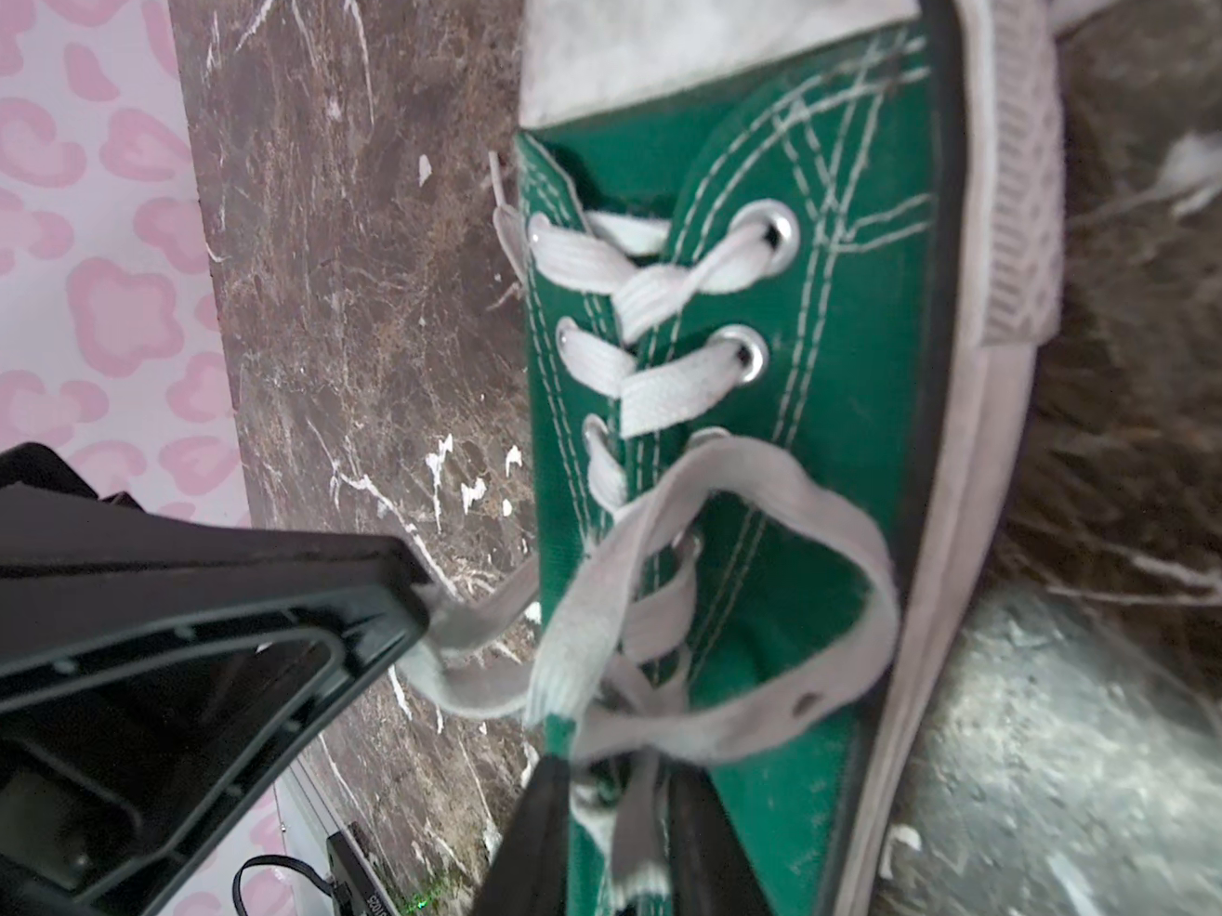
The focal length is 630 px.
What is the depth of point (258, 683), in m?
0.11
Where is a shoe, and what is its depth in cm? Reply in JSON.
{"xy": [777, 229], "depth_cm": 8.7}
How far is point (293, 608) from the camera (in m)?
0.10
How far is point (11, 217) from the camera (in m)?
0.47
